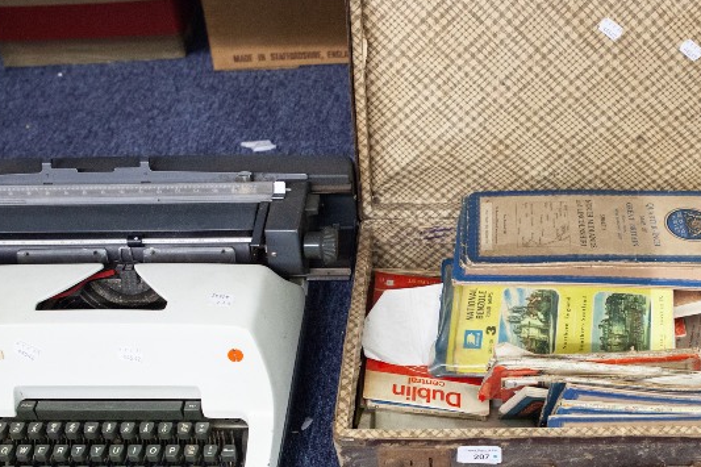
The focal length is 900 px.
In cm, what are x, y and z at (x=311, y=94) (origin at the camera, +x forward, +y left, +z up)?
(225, 9, 34)

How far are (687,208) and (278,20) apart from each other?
130 cm

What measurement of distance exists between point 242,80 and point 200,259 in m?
1.14

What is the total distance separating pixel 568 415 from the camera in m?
1.08

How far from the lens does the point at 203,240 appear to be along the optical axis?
1.25 metres

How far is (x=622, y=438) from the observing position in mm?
1064

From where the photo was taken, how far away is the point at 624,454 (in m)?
1.09

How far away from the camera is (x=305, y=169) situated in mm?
1377

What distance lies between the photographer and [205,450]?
4.00ft

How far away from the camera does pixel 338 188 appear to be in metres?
1.36

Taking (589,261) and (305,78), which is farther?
(305,78)

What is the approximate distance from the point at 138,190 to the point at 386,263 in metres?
0.41

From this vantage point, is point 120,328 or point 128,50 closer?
point 120,328

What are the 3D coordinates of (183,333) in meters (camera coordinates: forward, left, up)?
(1.18, 0.21, -0.13)

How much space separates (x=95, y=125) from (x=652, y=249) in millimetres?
1446

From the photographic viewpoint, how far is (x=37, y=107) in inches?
90.9

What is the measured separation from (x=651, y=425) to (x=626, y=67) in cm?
50

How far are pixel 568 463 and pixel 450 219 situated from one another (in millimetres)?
459

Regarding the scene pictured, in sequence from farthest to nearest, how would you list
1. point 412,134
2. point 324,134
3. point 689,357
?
point 324,134
point 412,134
point 689,357

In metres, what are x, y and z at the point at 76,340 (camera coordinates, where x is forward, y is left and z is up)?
(1.21, 0.35, -0.14)

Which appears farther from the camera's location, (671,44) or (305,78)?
(305,78)

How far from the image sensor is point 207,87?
2.31 meters

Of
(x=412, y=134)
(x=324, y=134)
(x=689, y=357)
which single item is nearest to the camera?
(x=689, y=357)
